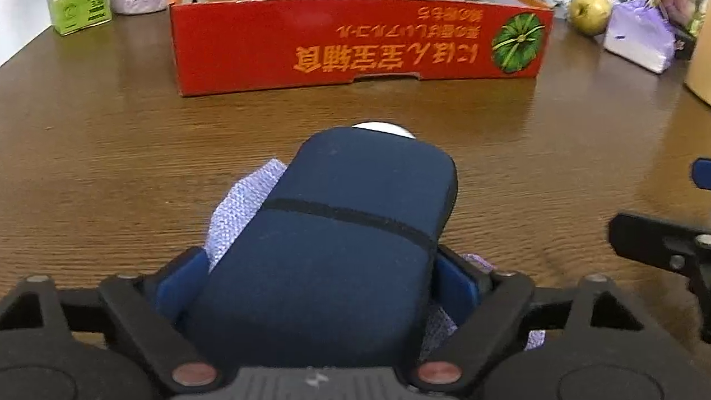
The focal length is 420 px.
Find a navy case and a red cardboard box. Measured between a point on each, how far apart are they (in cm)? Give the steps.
Navy case: at (337, 241), depth ≈ 12.8 cm
Red cardboard box: at (359, 46), depth ≈ 30.1 cm
Gap across the image ≈ 10.8 cm
Depth gap = 30.1 − 12.8 = 17.3 cm
Total distance = √(gap across the image² + depth gap²) = √(10.8² + 17.3²) = 20.4 cm
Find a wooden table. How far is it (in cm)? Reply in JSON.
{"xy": [68, 169], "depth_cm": 22.2}
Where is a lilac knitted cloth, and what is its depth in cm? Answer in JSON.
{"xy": [241, 208], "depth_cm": 15.5}
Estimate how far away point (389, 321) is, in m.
0.109
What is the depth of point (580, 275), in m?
0.164
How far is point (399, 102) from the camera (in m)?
0.298
